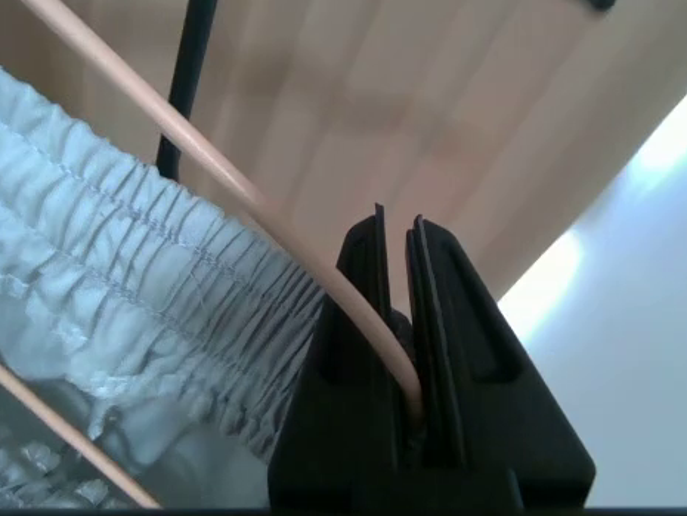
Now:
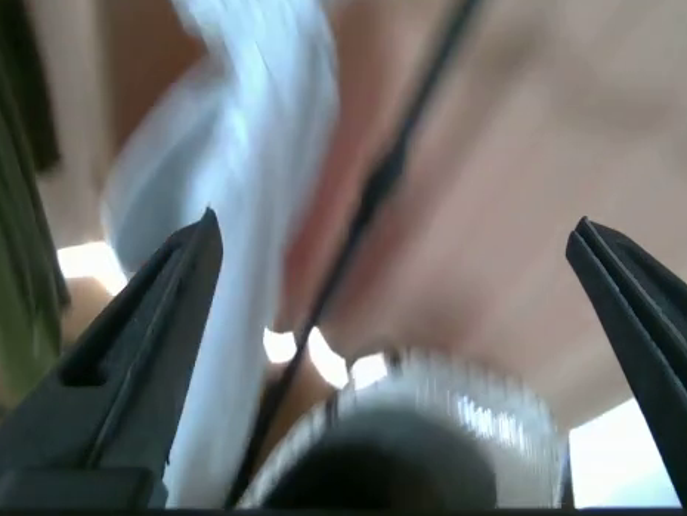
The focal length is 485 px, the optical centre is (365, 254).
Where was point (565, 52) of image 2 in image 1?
[310, 73]
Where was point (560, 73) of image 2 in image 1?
[312, 92]
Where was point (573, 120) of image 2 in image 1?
[335, 132]
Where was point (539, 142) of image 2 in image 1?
[311, 155]
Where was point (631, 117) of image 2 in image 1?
[381, 124]
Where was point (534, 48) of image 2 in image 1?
[282, 71]
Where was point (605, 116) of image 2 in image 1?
[359, 125]
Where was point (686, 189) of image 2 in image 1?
[441, 180]
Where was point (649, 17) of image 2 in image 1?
[370, 40]
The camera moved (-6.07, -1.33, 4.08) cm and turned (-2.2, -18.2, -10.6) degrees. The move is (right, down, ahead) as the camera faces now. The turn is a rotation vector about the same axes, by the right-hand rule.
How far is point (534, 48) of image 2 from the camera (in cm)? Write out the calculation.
Same point in image 1: (282, 71)
Lens distortion: small
Without the rotation = (282, 71) rotated by (2.2, 18.2, 10.6) degrees = (474, 50)
Disparity in x = 474 - 534 = -60 px
Pixels from centre = 474 - 365 = 109 px
Depth = (focal length * move right - pixels from centre * move ahead) / disparity = (485 * (-6.07) - 109 * 4.08) / (-60) = (-2943.95 - 444.72) / (-60) = -3388.67 / (-60) = 56.5 cm
